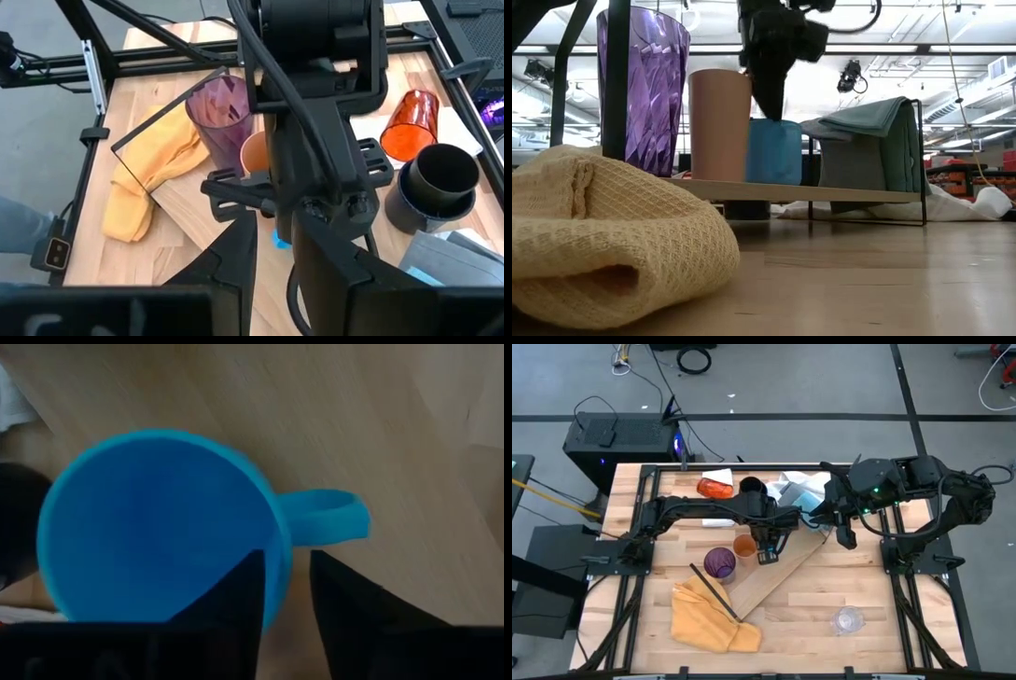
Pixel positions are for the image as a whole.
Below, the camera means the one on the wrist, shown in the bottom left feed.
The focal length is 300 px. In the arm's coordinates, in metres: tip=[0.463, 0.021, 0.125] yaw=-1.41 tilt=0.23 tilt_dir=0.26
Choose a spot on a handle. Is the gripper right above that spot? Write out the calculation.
Handle: at (324, 517)
Spot straight below the gripper: (292, 566)
Offset right in the image ~ 0.011 m
Offset up in the image ~ 0.018 m
Image right, in the arm's axes = (cos(yaw), sin(yaw)) = (cos(-1.41), sin(-1.41)) = (0.160, -0.987)
Image up, in the arm's axes = (-sin(yaw), cos(yaw)) = (0.987, 0.160)
Move = offset right * image right + offset up * image up = 0.011 * (0.160, -0.987) + 0.018 * (0.987, 0.160) = (0.020, -0.008) m
New position = tip + move = (0.463, 0.021) + (0.020, -0.008) = (0.483, 0.013) m
Distance to move = sqrt(0.020**2 + (-0.008)**2) = 0.022 m
Lined up (within 0.02 m)? 0.022 >= 0.02, so no
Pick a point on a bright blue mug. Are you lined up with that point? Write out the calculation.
Bright blue mug: at (159, 526)
Spot straight below the gripper: (292, 566)
Offset right in the image ~ -0.060 m
Offset up in the image ~ 0.010 m
Image right, in the arm's axes = (cos(yaw), sin(yaw)) = (cos(-1.41), sin(-1.41)) = (0.160, -0.987)
Image up, in the arm's axes = (-sin(yaw), cos(yaw)) = (0.987, 0.160)
Move = offset right * image right + offset up * image up = -0.060 * (0.160, -0.987) + 0.010 * (0.987, 0.160) = (0.000, 0.061) m
New position = tip + move = (0.463, 0.021) + (0.000, 0.061) = (0.463, 0.082) m
Distance to move = sqrt(0.000**2 + 0.061**2) = 0.061 m
Lined up (within 0.02 m)? 0.061 >= 0.02, so no
